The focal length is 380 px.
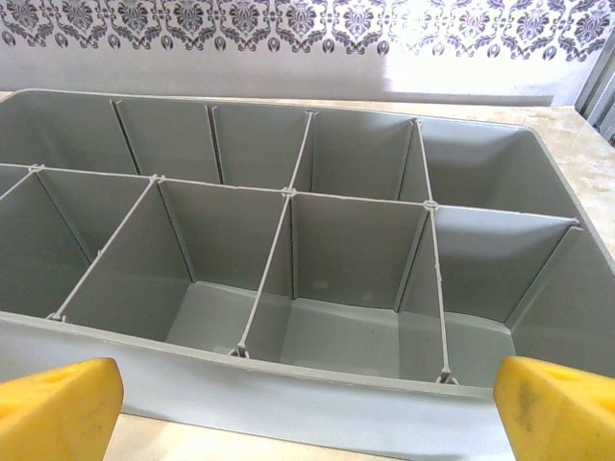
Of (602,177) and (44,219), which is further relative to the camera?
(602,177)

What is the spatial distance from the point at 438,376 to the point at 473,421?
0.056ft

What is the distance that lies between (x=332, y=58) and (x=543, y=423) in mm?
414

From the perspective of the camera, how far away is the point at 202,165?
0.25 m

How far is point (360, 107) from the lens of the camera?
40.8cm

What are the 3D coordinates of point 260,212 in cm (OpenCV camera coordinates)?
(-2.1, -1.0, 17.3)

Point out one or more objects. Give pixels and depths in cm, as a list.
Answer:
- grey divided tray (288, 394): 11.7 cm

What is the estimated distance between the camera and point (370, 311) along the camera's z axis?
8.23 inches

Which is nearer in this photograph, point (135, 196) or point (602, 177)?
point (135, 196)

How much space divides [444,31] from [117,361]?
427 millimetres

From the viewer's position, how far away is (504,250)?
169mm

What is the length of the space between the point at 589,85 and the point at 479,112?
0.14m

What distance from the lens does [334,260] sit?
18.9cm

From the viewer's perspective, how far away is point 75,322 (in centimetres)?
12.8

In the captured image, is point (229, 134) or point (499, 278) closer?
point (499, 278)

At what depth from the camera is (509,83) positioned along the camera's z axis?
1.397ft

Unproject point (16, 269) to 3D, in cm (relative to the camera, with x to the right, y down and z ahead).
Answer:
(-13.4, 1.6, 17.2)

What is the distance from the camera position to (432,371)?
124mm
